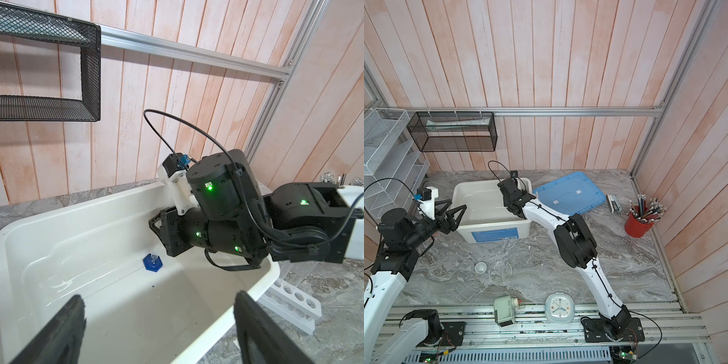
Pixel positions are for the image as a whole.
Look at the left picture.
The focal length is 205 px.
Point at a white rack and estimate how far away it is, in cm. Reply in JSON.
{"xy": [293, 299], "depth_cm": 40.3}
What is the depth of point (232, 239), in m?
0.259
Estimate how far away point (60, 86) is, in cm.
44.7
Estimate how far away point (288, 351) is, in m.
0.061
